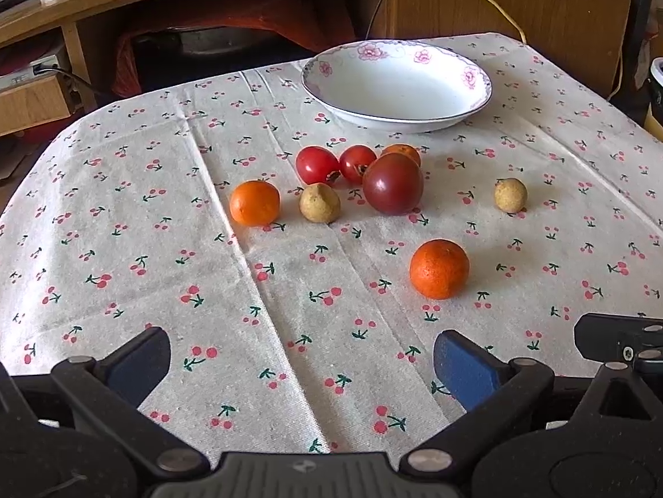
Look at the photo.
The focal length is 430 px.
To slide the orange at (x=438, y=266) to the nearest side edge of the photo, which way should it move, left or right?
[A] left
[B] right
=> [B] right
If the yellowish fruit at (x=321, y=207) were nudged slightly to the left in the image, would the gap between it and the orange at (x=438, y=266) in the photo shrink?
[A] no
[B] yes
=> [A] no
